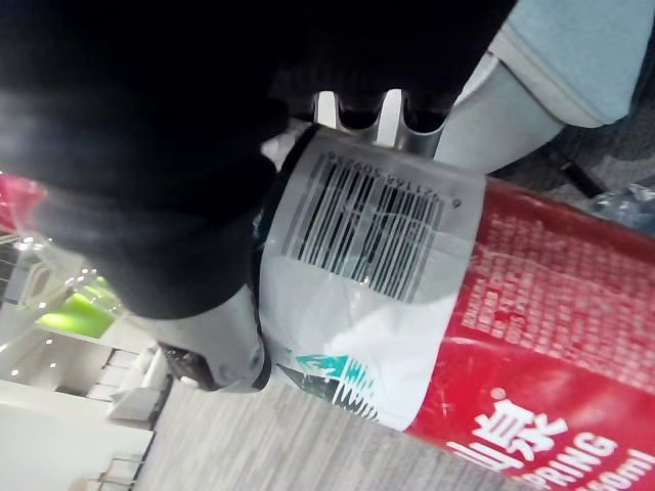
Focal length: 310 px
Is the gap between the camera and the spot at (233, 144) smaller than 6 centimeters?
Options: Yes | No
Answer: Yes
What's the camera depth reading for the spot at (359, 323)?
Options: 1 centimeter | 2 centimeters | 4 centimeters | 8 centimeters
Answer: 8 centimeters
Can you tell how far the spot at (386, 124) is from the camera?
Options: 19 centimeters | 40 centimeters
Answer: 40 centimeters
Range to the spot at (362, 392)?
Options: 69 centimeters | 34 centimeters | 17 centimeters | 8 centimeters
Answer: 8 centimeters
How far off is the spot at (377, 412) from whoever took this picture?
Options: 9 centimeters | 5 centimeters | 3 centimeters | 2 centimeters
Answer: 9 centimeters
Roughly how far is the spot at (233, 144) from the spot at (478, 313) in the actual scene?
Options: 3 centimeters | 7 centimeters | 13 centimeters | 27 centimeters
Answer: 7 centimeters
Give me the range from the camera to the spot at (478, 313).
Options: 7 centimeters | 15 centimeters
Answer: 7 centimeters
